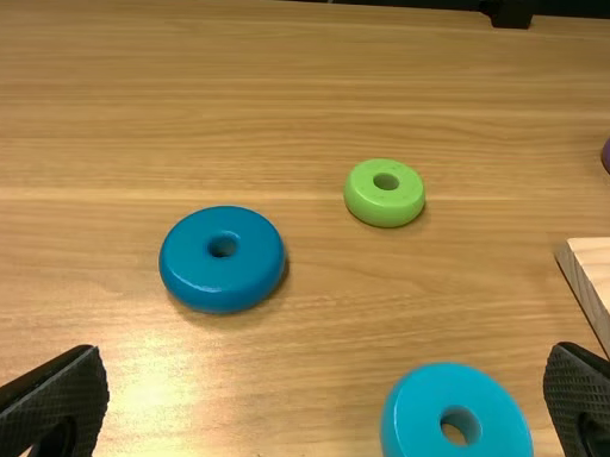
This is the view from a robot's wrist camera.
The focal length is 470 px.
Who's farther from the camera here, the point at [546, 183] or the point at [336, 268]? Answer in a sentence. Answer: Looking at the point at [546, 183] and the point at [336, 268], the one further back is the point at [546, 183].
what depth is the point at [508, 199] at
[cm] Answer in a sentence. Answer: The distance between the lens and the point at [508, 199] is 32.1 centimetres.
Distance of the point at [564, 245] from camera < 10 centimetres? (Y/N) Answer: N
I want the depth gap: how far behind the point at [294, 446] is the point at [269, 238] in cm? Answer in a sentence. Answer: Measured from the camera, the point at [269, 238] sits behind the point at [294, 446] by 5.6 centimetres.
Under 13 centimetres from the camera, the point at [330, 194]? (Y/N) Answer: N
